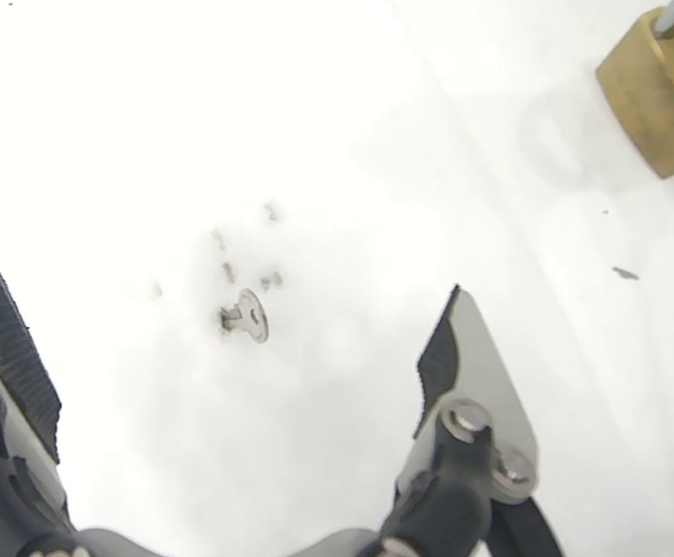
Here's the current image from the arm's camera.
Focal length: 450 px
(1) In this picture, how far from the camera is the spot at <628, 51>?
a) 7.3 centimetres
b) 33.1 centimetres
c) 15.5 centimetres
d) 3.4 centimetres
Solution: c) 15.5 centimetres
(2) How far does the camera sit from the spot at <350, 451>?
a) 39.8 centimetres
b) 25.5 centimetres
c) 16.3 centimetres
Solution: c) 16.3 centimetres
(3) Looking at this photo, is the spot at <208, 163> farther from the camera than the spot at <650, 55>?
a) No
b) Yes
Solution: b) Yes
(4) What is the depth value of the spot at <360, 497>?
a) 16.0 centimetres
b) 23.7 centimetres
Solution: a) 16.0 centimetres
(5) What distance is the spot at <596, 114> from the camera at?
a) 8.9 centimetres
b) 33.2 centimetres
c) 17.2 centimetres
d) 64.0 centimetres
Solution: c) 17.2 centimetres
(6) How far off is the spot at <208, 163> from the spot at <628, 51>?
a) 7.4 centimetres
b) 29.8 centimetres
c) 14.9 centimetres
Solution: c) 14.9 centimetres
